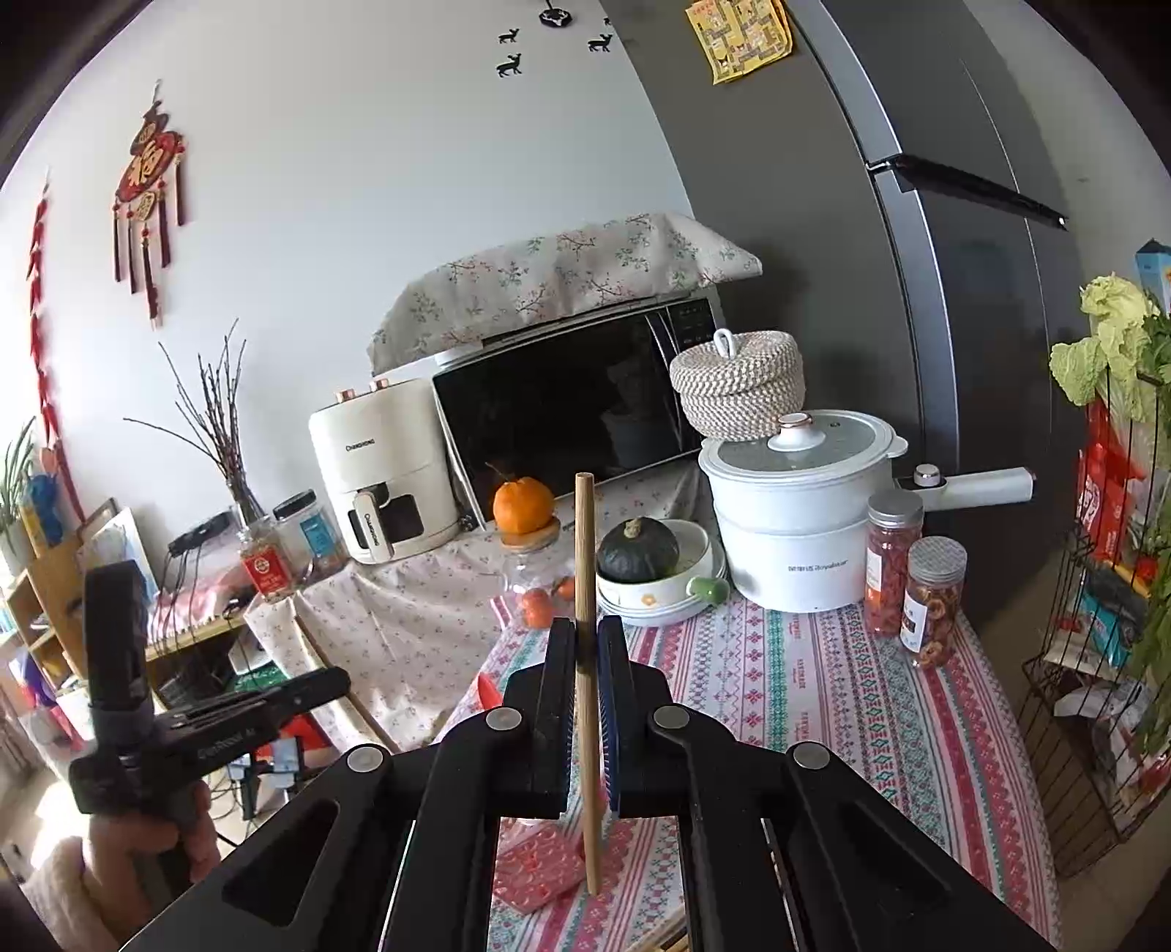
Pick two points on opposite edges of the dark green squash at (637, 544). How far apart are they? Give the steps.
Real size ≈ 7.8 cm
Opposite edges: (637, 517), (637, 583)
Size in the image = 583 - 517 = 66 px
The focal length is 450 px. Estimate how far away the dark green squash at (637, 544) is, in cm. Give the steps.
Depth = focal length · real size / size in the image = 450 · 7.8 / 66 = 53.2 cm
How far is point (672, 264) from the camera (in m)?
0.583
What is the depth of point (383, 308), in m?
0.811
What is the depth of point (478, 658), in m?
0.798
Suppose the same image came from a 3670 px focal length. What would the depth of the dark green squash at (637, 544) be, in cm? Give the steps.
Depth = focal length · real size / size in the image = 3670 · 7.8 / 66 = 433.7 cm
